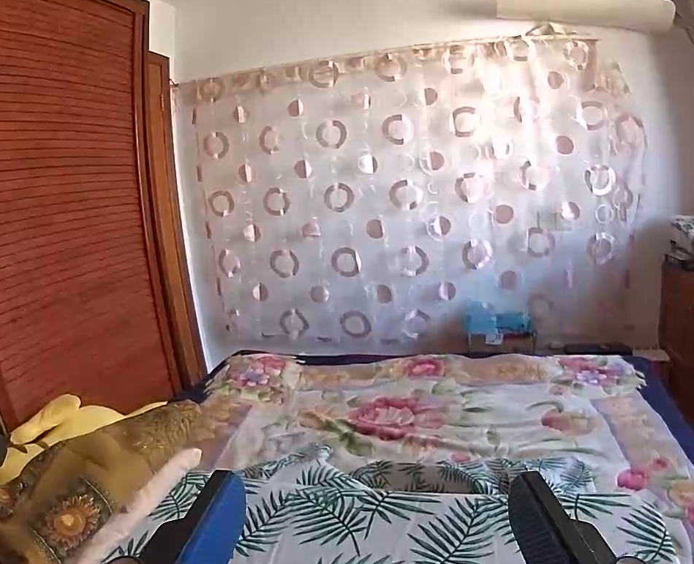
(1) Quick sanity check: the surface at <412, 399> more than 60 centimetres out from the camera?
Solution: Yes.
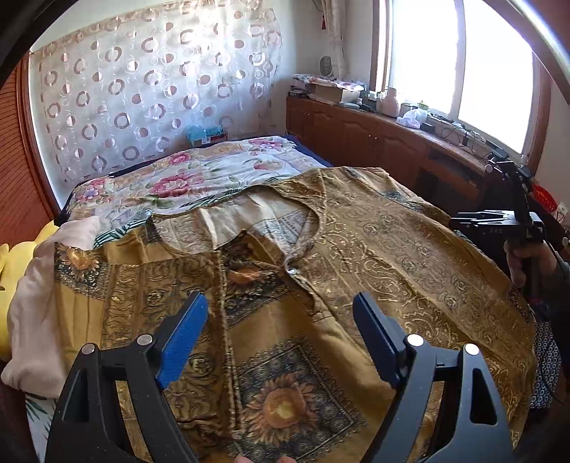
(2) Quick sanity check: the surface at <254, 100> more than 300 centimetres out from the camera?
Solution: No.
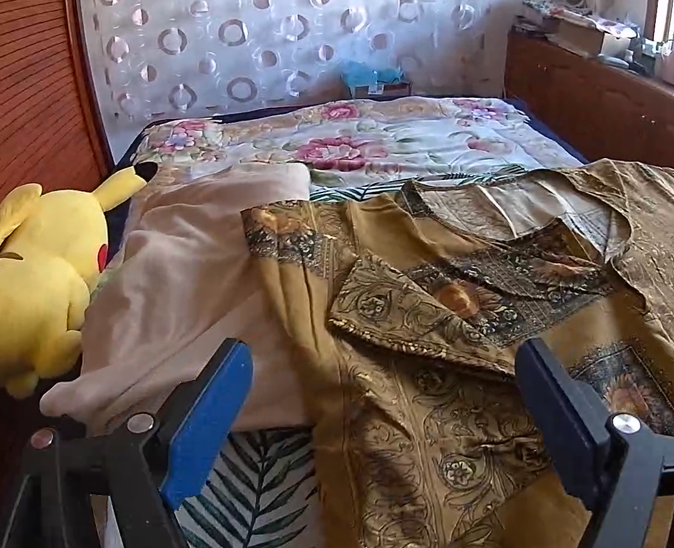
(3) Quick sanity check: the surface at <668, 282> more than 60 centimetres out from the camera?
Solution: No.
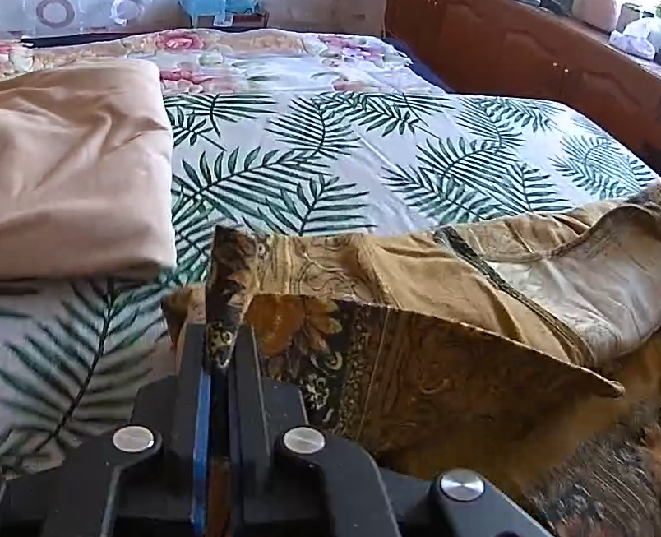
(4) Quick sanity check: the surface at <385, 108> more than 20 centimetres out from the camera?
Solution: Yes.
